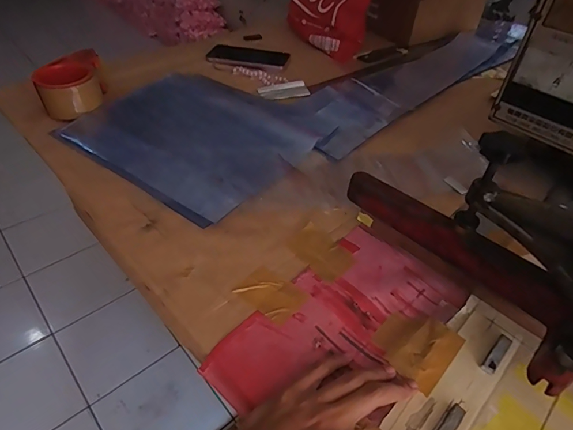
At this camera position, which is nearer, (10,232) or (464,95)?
(464,95)

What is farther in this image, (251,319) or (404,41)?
(404,41)

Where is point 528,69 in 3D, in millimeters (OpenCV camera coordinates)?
(296, -178, 483)

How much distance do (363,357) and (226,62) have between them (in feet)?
2.05

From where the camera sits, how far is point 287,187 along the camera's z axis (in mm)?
511

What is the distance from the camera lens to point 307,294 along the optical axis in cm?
40.1

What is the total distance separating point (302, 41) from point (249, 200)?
0.53m

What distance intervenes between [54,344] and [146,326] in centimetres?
28.0

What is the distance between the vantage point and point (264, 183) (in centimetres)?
50.8

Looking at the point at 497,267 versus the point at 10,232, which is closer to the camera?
the point at 497,267

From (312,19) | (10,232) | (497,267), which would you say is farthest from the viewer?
(10,232)

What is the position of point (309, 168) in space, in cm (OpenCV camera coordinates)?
(3.2, -6.5, 54.6)

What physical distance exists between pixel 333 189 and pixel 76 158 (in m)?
0.35

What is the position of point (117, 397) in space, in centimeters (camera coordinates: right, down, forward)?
(-49.5, 53.5, 115.8)

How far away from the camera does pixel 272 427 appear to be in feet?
0.96

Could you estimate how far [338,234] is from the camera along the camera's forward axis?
0.47 m

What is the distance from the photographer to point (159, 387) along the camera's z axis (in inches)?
46.96

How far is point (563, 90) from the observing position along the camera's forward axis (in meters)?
0.47

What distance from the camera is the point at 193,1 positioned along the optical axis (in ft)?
8.28

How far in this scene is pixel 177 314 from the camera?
0.38 meters

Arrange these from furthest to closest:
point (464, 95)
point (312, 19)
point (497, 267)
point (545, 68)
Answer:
point (312, 19), point (464, 95), point (545, 68), point (497, 267)

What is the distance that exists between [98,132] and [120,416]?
91.3cm

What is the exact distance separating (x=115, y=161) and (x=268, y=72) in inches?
14.38
